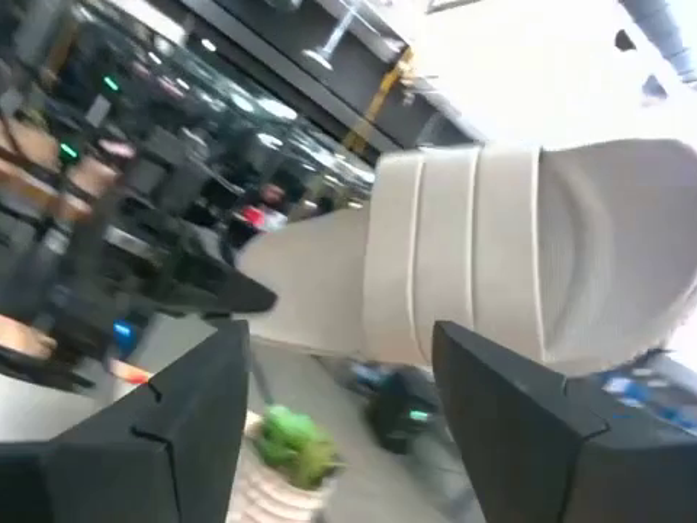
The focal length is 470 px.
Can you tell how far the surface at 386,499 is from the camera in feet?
9.6 feet

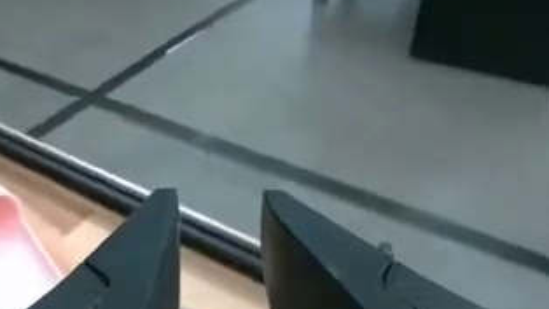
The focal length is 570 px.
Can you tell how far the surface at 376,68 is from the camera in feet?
8.6 feet

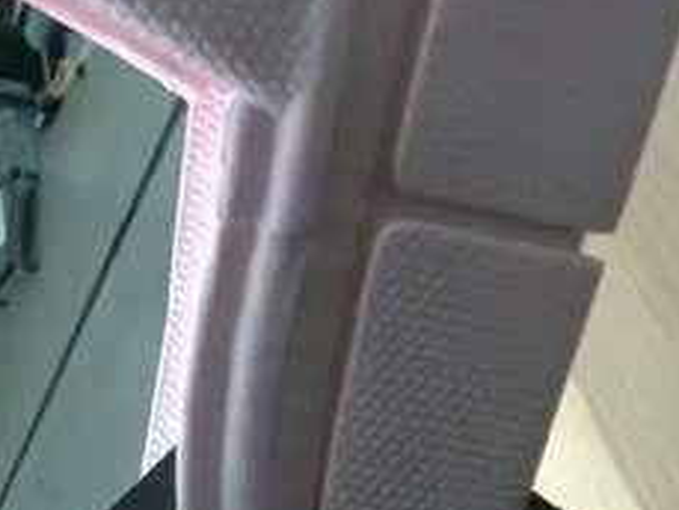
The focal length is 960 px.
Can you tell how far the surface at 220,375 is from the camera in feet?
0.2 feet

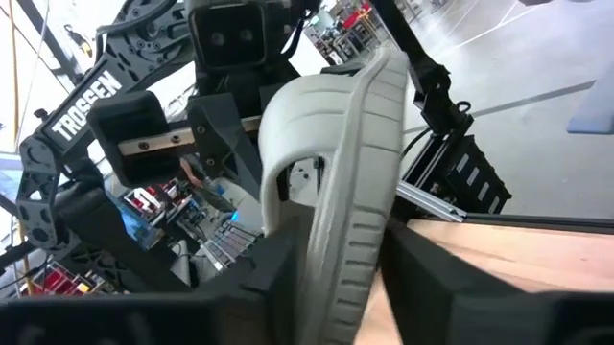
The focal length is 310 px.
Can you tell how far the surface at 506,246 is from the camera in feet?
1.4 feet

